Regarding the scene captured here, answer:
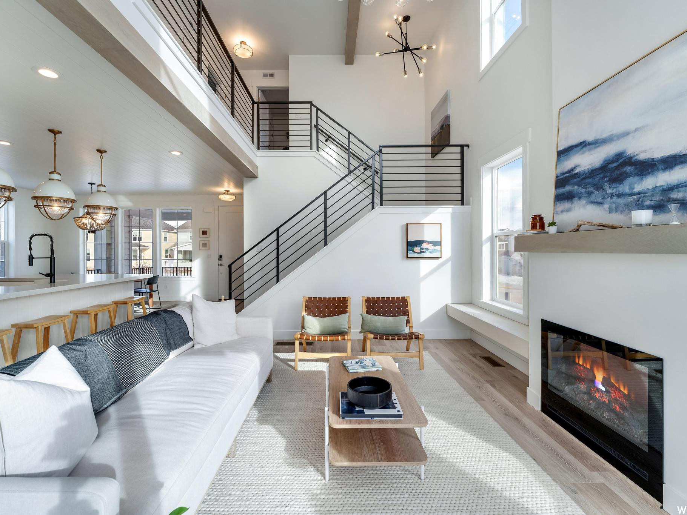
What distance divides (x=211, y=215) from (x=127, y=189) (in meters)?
1.83

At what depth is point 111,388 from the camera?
1833 millimetres

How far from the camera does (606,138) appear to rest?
2.20 m

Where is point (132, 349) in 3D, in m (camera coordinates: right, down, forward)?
(-1.41, 0.61, 2.17)

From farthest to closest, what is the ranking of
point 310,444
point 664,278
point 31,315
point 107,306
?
point 107,306 → point 31,315 → point 310,444 → point 664,278

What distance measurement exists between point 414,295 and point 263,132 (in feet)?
21.3

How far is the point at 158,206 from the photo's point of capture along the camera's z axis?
7.96 m

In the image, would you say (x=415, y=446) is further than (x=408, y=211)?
No

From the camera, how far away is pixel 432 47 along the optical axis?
5.23 meters

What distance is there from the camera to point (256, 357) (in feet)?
8.83

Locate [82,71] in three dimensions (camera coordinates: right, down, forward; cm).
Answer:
(-192, -136, 238)

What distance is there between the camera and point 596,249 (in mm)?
2075

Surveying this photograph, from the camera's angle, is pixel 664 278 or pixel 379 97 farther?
pixel 379 97

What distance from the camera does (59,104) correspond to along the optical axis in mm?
2923

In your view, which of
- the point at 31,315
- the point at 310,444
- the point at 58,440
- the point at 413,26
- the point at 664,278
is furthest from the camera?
the point at 413,26

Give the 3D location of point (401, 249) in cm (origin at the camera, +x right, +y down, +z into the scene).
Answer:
(84, -11, 488)

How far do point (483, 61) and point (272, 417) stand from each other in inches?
191

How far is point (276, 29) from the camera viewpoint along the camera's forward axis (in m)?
6.24

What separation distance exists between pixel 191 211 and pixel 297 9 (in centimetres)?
484

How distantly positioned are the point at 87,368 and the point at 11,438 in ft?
2.51

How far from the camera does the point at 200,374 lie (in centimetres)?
217

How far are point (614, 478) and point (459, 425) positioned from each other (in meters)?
0.88

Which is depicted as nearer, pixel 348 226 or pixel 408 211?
pixel 408 211
